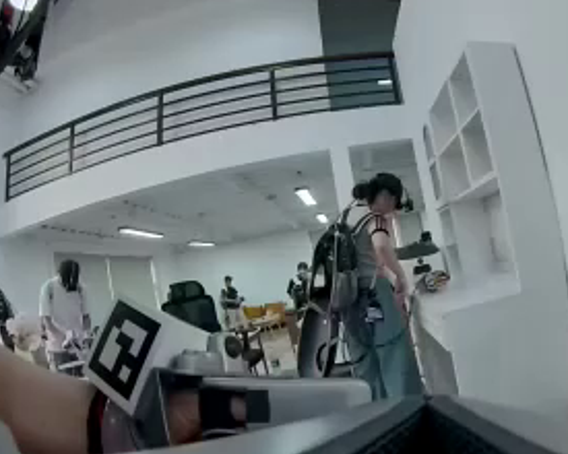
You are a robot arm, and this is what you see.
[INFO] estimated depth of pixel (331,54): 3.77 m
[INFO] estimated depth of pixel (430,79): 2.31 m
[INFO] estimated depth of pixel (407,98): 3.19 m
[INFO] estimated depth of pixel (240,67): 4.02 m
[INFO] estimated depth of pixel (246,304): 6.61 m
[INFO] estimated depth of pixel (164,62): 4.30 m
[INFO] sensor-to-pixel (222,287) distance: 6.87 m
